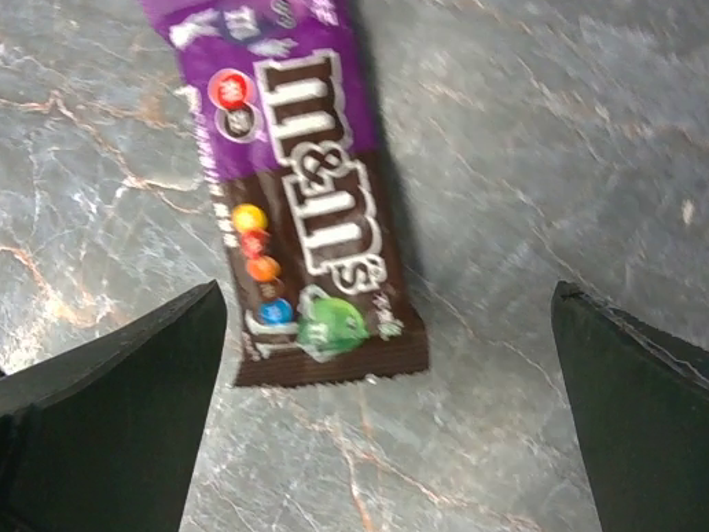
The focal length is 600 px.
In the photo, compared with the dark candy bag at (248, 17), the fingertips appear lower.
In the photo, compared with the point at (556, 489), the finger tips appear higher.
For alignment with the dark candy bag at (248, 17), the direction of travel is left.
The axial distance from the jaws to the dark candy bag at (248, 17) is 8 centimetres.
